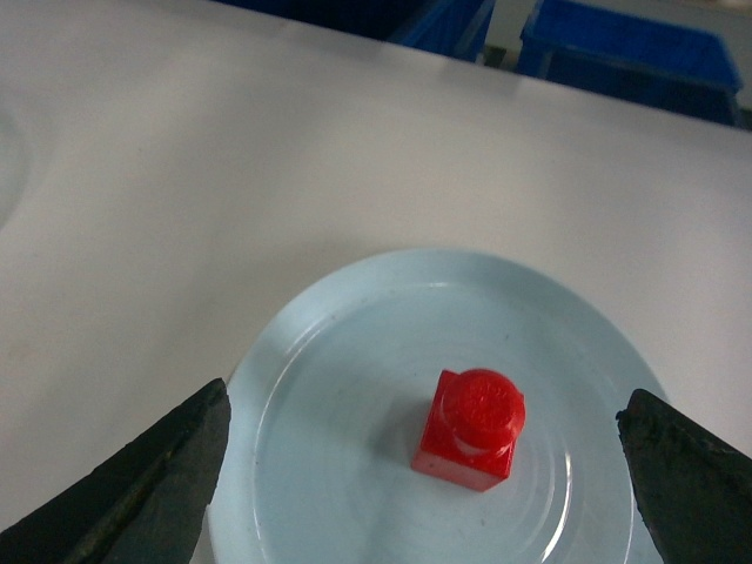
Operator: What lateral direction should the gripper take to retreat from the pale blue plate at <341, 388>?
Robot: Right
Operator: Moving the pale blue plate at <341, 388> horizontally to reach the red block at <472, 425>: right or left?
Robot: Right
